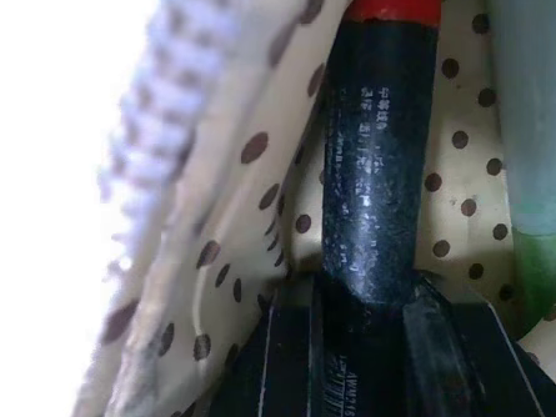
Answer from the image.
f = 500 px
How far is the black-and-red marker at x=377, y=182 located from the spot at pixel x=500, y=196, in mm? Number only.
37
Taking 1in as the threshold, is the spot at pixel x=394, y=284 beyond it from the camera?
yes
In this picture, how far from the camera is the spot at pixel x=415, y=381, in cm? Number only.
6.8
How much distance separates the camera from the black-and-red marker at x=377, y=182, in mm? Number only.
79
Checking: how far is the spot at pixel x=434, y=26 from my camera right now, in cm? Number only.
7.8
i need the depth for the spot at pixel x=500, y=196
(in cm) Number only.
10.0
